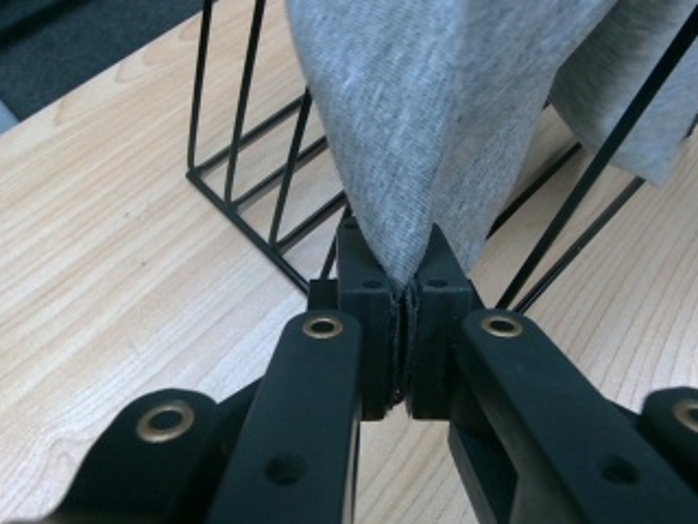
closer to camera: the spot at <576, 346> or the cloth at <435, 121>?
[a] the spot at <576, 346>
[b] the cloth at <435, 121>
b
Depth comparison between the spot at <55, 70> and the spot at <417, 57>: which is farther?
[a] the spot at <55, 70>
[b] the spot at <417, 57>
a
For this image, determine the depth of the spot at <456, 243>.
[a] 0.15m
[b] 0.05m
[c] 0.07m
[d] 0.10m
a
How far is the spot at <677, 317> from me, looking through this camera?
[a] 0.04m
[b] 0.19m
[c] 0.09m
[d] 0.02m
b
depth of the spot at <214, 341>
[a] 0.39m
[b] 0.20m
b
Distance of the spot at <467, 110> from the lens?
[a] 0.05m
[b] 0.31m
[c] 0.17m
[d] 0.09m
d
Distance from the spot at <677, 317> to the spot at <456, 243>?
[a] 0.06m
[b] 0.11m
b
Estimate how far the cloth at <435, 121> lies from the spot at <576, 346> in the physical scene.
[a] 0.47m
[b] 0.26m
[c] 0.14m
c
